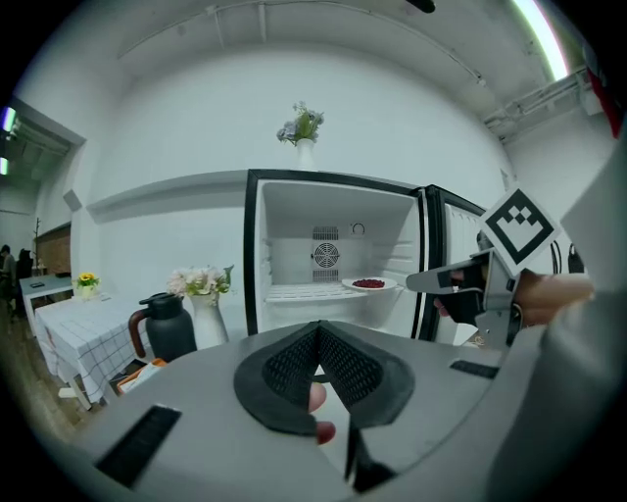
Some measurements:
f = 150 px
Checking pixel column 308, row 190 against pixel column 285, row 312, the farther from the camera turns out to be pixel column 285, row 312.
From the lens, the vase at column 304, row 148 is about 43 cm away.
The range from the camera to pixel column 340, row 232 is 51 cm.
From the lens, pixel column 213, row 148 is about 63 cm away.
